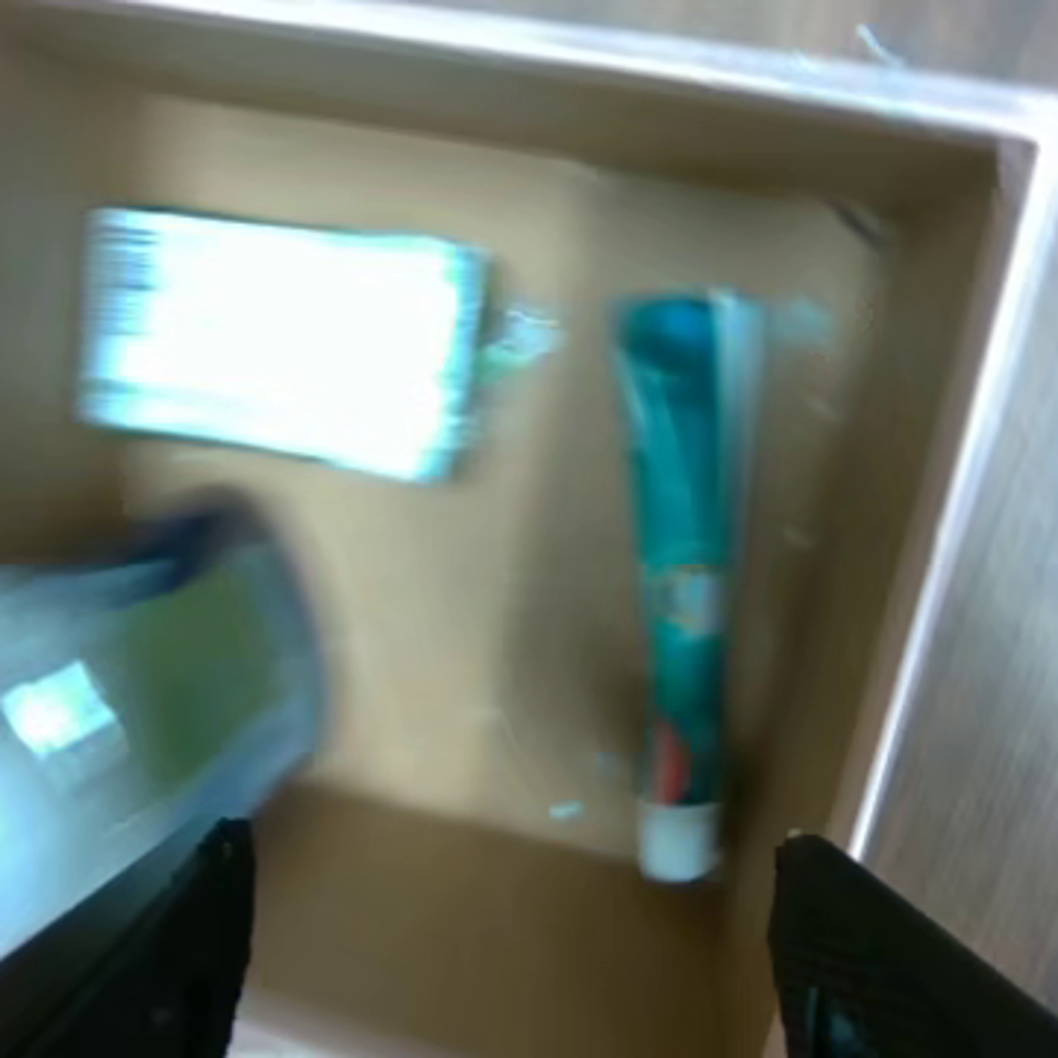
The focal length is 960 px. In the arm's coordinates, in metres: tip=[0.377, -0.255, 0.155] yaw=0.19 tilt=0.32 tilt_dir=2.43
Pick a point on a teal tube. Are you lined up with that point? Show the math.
Teal tube: at (683, 559)
Where the gripper would land: (626, 539)
Error right in the image ≈ 0.015 m
Error up in the image ≈ -0.002 m
Image right, in the arm's axes = (cos(yaw), sin(yaw)) = (cos(0.19), sin(0.19)) = (0.982, 0.189)
Image up, in the arm's axes = (-sin(yaw), cos(yaw)) = (-0.189, 0.982)
Move = error right × image right + error up × image up = 0.015 × (0.982, 0.189) + (-0.002) × (-0.189, 0.982) = (0.015, 0.001) m
New position = tip + move = (0.377, -0.255) + (0.015, 0.001) = (0.392, -0.254) m
Length of the move = √(0.015² + 0.001²) = 0.015 m
Lined up (within 0.02 m)? 0.015 < 0.02, so yes
